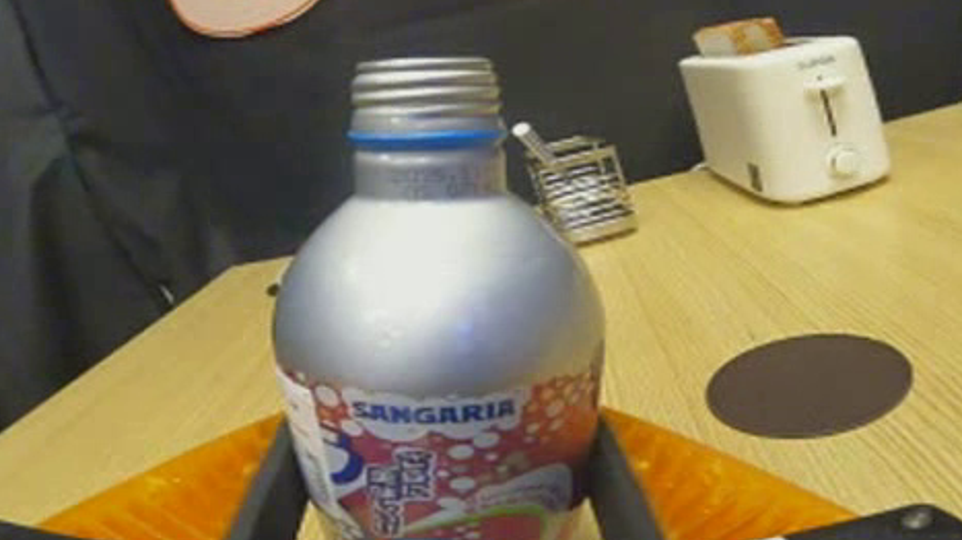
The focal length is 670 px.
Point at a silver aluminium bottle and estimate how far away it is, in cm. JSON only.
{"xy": [437, 324], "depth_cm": 9.7}
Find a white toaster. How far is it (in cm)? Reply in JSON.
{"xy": [787, 118], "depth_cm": 50.2}
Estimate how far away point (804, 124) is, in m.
0.498
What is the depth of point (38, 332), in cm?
84.0
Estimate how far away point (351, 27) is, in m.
0.896
